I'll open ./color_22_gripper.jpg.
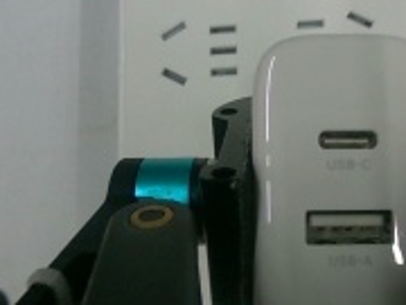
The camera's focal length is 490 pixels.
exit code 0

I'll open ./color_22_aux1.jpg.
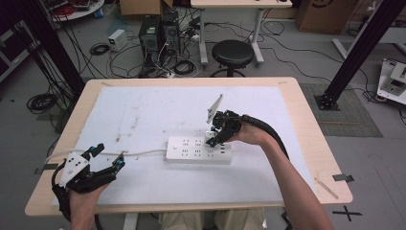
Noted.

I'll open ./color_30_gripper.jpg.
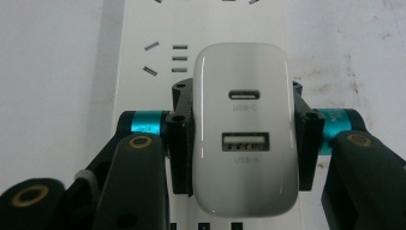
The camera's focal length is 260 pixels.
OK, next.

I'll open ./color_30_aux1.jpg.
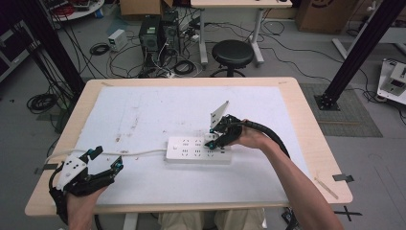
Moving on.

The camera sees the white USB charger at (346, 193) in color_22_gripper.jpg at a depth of nine centimetres.
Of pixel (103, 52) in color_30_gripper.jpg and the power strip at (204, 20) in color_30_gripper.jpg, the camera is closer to the power strip at (204, 20) in color_30_gripper.jpg.
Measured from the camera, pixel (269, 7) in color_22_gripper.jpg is fourteen centimetres away.
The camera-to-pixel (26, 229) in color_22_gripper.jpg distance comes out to eighteen centimetres.
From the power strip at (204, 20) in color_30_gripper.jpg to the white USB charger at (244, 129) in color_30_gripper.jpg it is seven centimetres.
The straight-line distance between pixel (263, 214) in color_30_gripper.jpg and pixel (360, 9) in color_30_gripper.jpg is sixteen centimetres.
